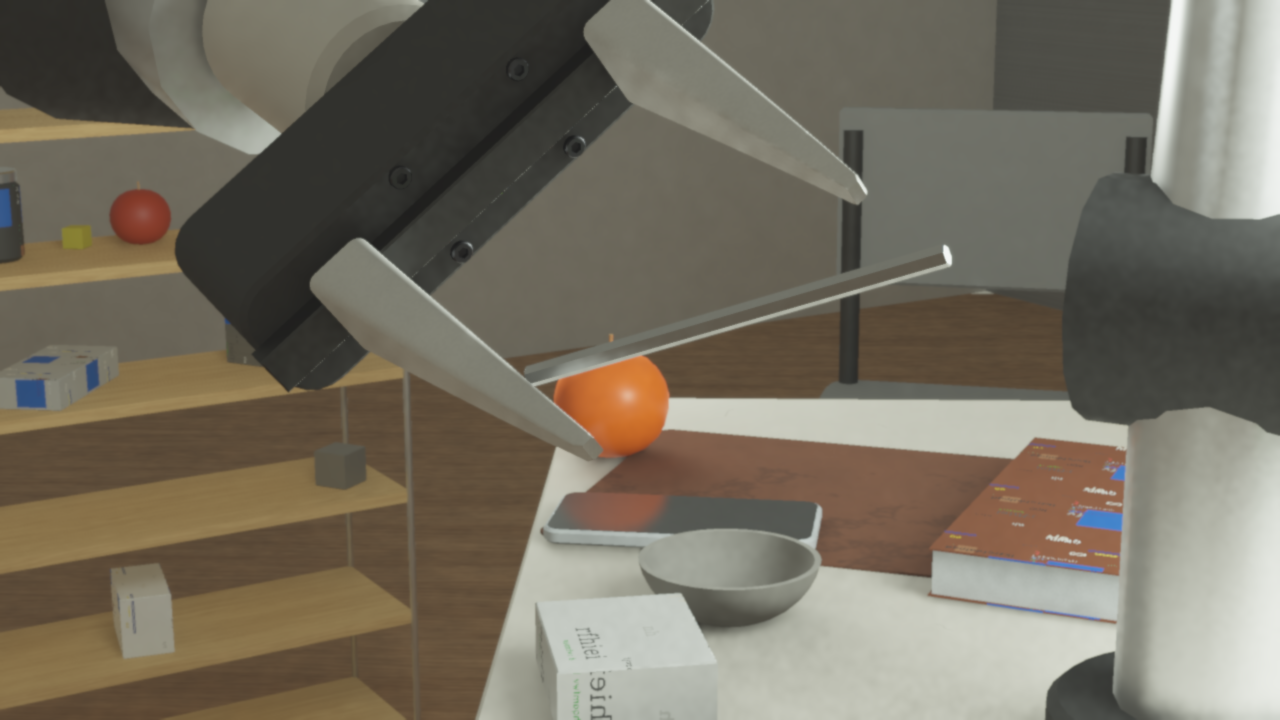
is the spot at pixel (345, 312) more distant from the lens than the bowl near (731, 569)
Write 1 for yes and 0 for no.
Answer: 0
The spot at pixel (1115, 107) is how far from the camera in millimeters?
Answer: 5154 mm
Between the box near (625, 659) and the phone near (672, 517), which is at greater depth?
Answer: the phone
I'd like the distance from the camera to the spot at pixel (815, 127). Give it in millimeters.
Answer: 5257 mm
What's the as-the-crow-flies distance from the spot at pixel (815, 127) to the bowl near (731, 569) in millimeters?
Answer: 4380 mm
